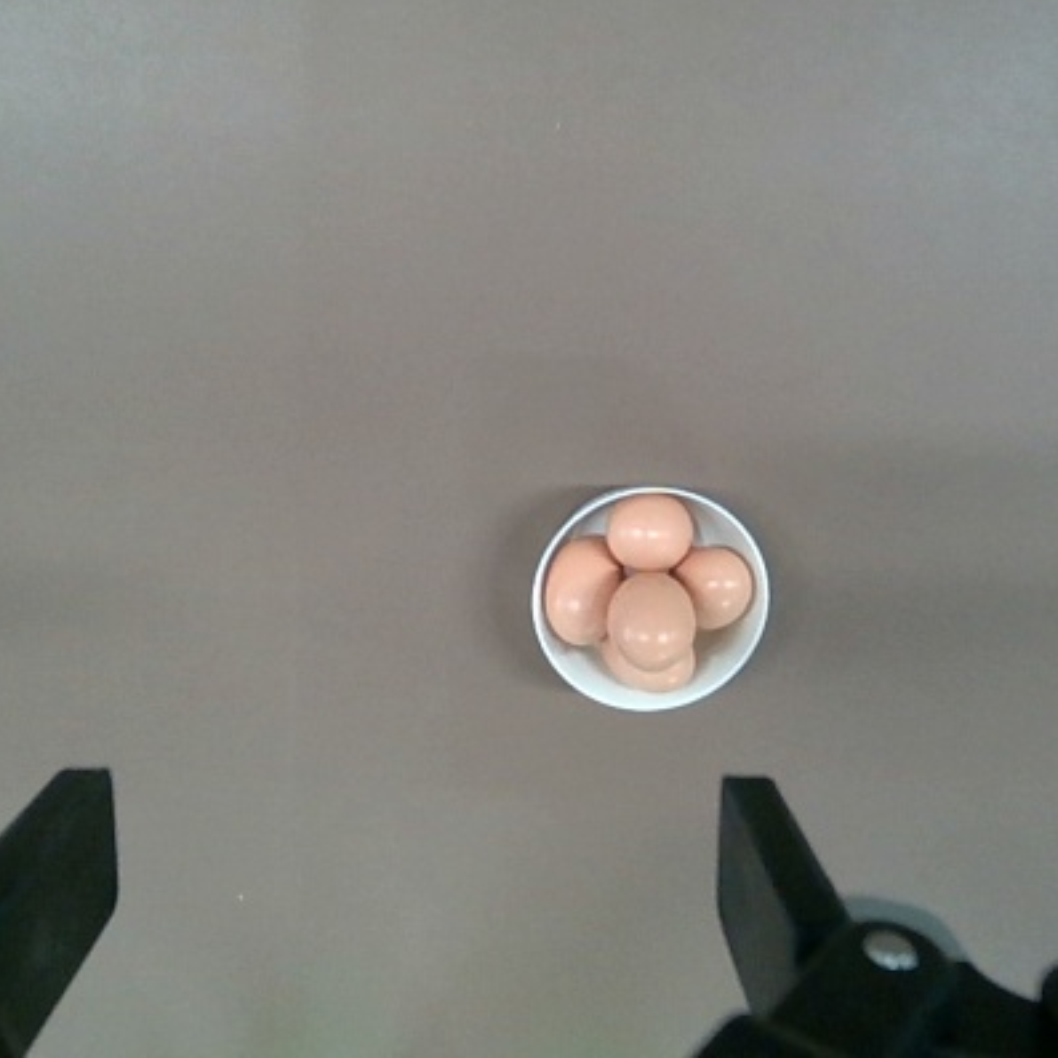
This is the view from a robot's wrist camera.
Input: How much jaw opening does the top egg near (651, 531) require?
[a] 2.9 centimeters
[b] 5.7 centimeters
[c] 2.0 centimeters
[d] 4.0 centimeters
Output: d
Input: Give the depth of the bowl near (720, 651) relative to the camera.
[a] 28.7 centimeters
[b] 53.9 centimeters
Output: b
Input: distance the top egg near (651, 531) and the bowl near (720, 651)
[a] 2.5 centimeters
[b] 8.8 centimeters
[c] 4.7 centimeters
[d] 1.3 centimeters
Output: b
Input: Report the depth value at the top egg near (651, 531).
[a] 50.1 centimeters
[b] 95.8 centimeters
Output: a
